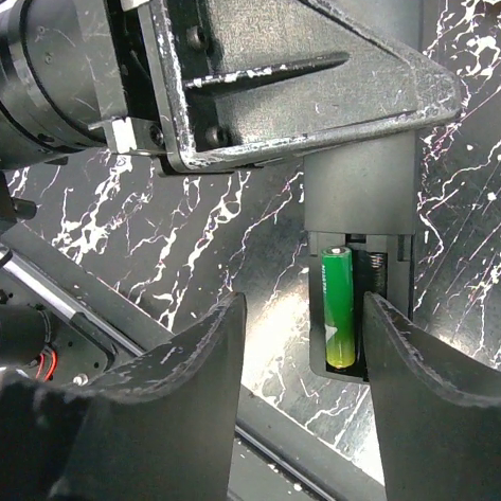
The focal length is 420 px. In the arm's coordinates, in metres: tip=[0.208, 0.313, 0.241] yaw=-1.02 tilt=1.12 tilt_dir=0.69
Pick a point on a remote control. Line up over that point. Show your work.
Remote control: at (358, 194)
Spot straight below the gripper: (306, 305)
Gap right in the image ≈ 0.023 m
Gap up in the image ≈ 0.034 m
Image right, in the arm's axes = (cos(yaw), sin(yaw)) = (cos(-1.02), sin(-1.02)) = (0.523, -0.852)
Image up, in the arm's axes = (-sin(yaw), cos(yaw)) = (0.852, 0.523)
Move = gap right × image right + gap up × image up = 0.023 × (0.523, -0.852) + 0.034 × (0.852, 0.523) = (0.041, -0.002) m
Target = tip + move = (0.208, 0.313) + (0.041, -0.002) = (0.249, 0.311) m
Distance to move = √(0.041² + (-0.002)²) = 0.041 m
Lined up before the move (within 0.02 m)? 0.041 ≥ 0.02, so no
